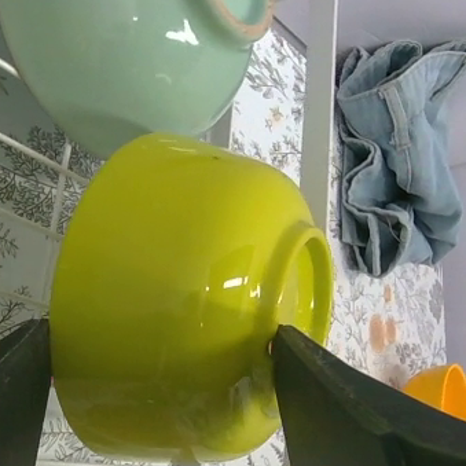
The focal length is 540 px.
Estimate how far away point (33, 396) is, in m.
0.131
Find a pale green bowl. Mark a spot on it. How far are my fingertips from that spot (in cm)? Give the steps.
Where the fingertips would meet: at (161, 337), depth ≈ 14.9 cm
Pale green bowl: at (124, 33), depth ≈ 17.9 cm
Forward = object depth - fingertip depth = 17.9 - 14.9 = 3.0 cm
Right of the fingertips ≈ -1.3 cm
Down from the fingertips ≈ -9.7 cm
Straight-line distance = √(forward² + right² + down²) = √(3.0² + (-1.3)² + (-9.7)²) = 10.2 cm
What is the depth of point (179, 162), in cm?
15.0
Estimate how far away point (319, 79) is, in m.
0.244
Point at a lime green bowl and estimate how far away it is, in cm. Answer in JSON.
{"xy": [191, 294], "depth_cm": 13.1}
